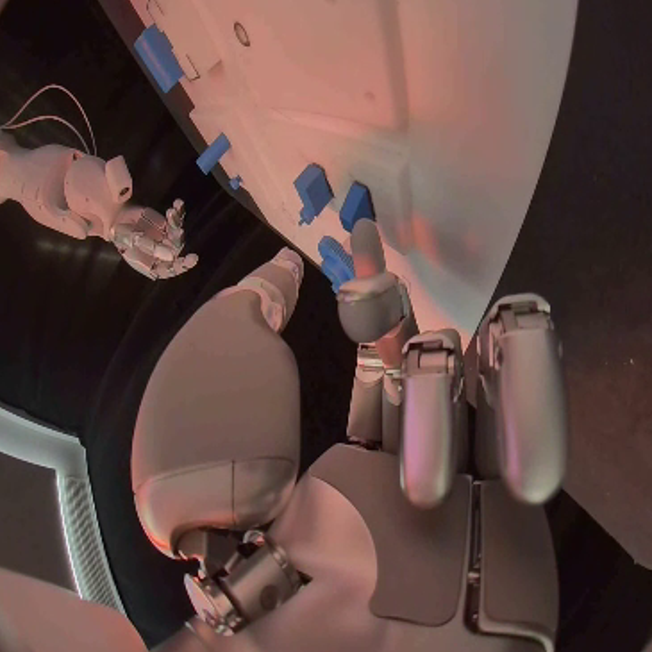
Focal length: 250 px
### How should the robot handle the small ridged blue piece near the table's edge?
Grip it gently from its sides and lift it clear of the edge so it doesn't get knocked off.

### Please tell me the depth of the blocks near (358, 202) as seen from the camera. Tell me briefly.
Around 11.2 cm.

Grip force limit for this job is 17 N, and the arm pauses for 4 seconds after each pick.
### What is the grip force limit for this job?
17 N

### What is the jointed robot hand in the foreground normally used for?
It is used for grasping and moving objects.

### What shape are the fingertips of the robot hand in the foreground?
Rounded and elongated

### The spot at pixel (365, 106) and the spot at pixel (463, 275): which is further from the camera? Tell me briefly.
Probably the spot at pixel (463, 275).

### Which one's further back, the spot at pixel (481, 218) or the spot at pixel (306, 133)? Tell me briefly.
The spot at pixel (306, 133).

